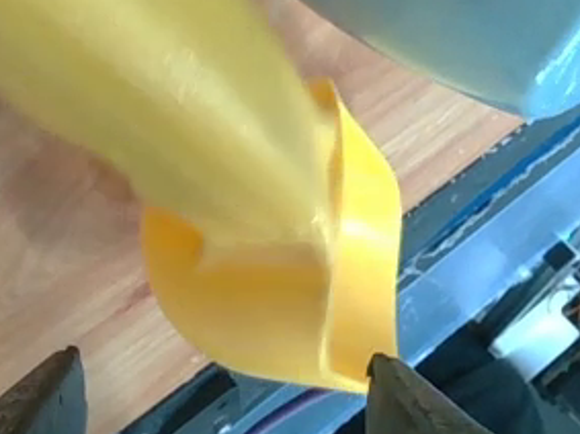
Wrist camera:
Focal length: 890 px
[request] Tell me the distance between the camera and the surface at (x=410, y=160). No need to be exact.
[reply] Roughly 13 inches.
[request] Of the surface at (x=499, y=306) and the surface at (x=392, y=3), which lies nearer to the camera?
[reply] The surface at (x=392, y=3) is closer to the camera.
[request] For the surface at (x=17, y=164) and the surface at (x=537, y=344), which is farther from the camera?
[reply] My answer is the surface at (x=537, y=344).
[request] Distance, the surface at (x=410, y=160) to the surface at (x=499, y=306)? No need to be exact.
[reply] That's roughly 31 inches.
[request] If I'm looking through this camera, how far away is the surface at (x=267, y=11)? No need to be exact.
[reply] Roughly 7 inches.
